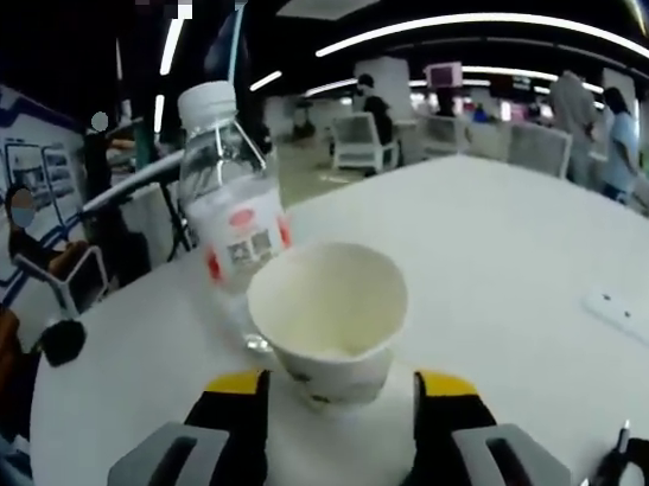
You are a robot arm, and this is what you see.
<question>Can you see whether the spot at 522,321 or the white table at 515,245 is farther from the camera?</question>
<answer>the white table at 515,245</answer>
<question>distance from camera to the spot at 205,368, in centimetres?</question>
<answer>~16.2 centimetres</answer>
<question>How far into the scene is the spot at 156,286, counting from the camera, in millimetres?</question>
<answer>~281 millimetres</answer>
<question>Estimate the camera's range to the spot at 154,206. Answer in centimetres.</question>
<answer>~126.8 centimetres</answer>
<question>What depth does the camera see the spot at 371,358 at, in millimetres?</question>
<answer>~72 millimetres</answer>
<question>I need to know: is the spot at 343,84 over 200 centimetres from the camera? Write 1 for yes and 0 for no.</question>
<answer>1</answer>
